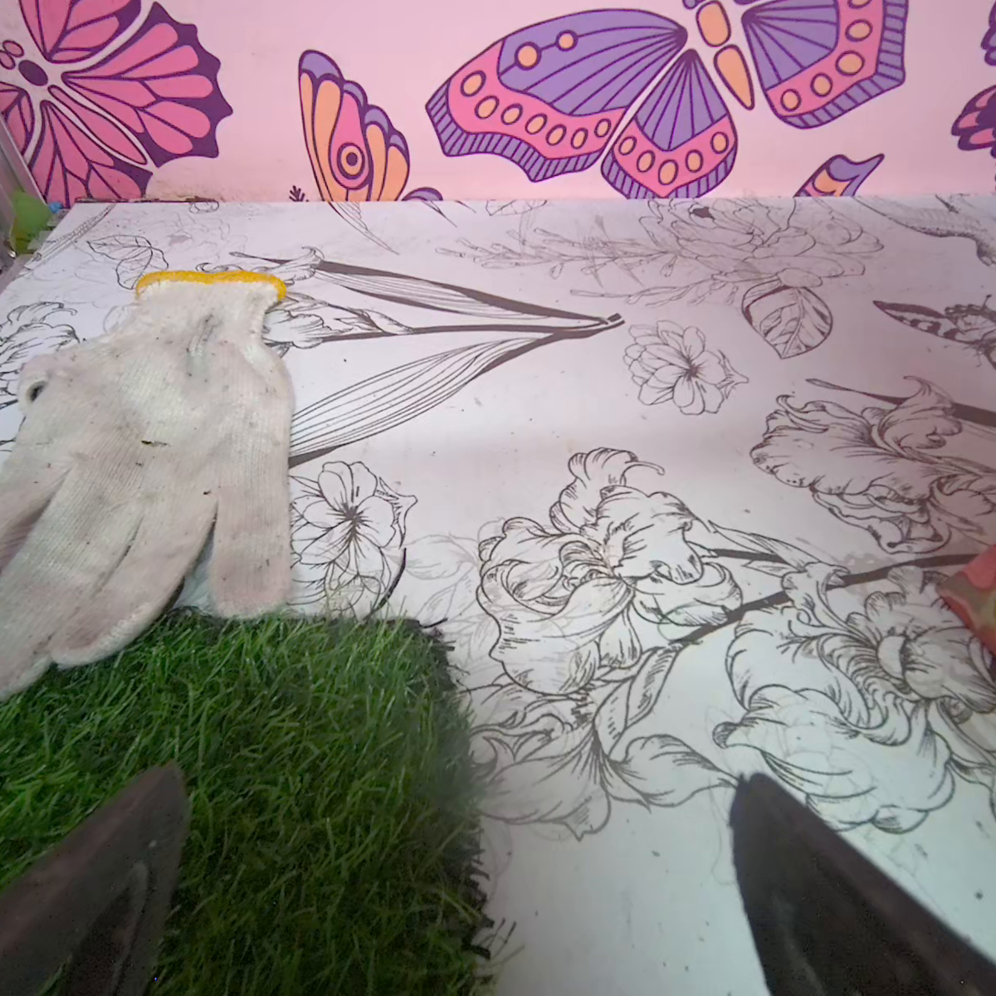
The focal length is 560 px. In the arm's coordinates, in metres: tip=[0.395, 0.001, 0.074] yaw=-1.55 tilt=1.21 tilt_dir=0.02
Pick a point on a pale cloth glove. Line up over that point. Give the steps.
Pale cloth glove: at (148, 454)
Going straight down, the gripper lands at: (456, 875)
Gap right in the image: about -0.124 m
Gap up in the image: about 0.135 m
Image right, in the arm's axes = (cos(yaw), sin(yaw)) = (cos(-1.55), sin(-1.55)) = (0.021, -1.000)
Image up, in the arm's axes = (-sin(yaw), cos(yaw)) = (1.000, 0.021)
Move = gap right * image right + gap up * image up = -0.124 * (0.021, -1.000) + 0.135 * (1.000, 0.021) = (0.132, 0.127) m
New position = tip + move = (0.395, 0.001) + (0.132, 0.127) = (0.527, 0.128) m
Distance to move = sqrt(0.132^2 + 0.127^2) = 0.183 m
Lined up already (within 0.02 m)? 0.183 >= 0.02, so no
